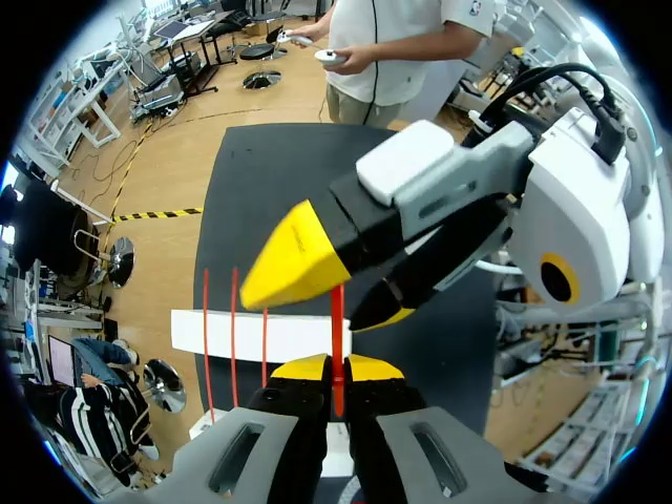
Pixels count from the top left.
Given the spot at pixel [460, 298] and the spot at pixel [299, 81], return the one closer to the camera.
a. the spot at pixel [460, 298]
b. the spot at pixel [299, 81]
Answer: a
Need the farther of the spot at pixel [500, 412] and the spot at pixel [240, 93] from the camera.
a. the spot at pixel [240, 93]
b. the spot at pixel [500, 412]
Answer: a
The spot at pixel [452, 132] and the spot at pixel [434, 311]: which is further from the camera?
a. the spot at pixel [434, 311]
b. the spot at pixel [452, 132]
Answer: b
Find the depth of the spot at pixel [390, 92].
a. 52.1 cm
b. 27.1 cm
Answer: a
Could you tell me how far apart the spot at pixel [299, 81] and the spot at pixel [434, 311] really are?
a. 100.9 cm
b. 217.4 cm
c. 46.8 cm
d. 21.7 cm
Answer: b
